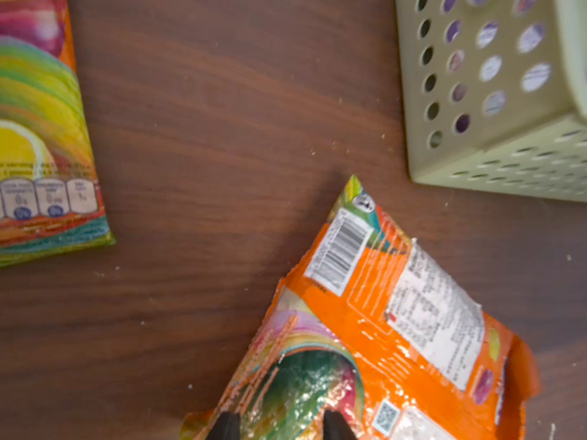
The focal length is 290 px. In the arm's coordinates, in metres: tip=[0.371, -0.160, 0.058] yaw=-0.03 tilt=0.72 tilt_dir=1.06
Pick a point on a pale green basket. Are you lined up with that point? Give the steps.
Pale green basket: at (491, 163)
Where the gripper would land if lowered vertically: (259, 394)
Offset right in the picture ≈ 0.112 m
Offset up in the picture ≈ 0.095 m
Picture right, in the arm's axes = (cos(yaw), sin(yaw)) = (cos(-0.03), sin(-0.03)) = (1.000, -0.030)
Picture up, in the arm's axes = (-sin(yaw), cos(yaw)) = (0.030, 1.000)
Move = offset right · picture right + offset up · picture up = 0.112 · (1.000, -0.030) + 0.095 · (0.030, 1.000) = (0.115, 0.092) m
Target = tip + move = (0.371, -0.160) + (0.115, 0.092) = (0.486, -0.068) m
Distance to move = √(0.115² + 0.092²) = 0.147 m
Lined up (within 0.02 m)? 0.147 ≥ 0.02, so no
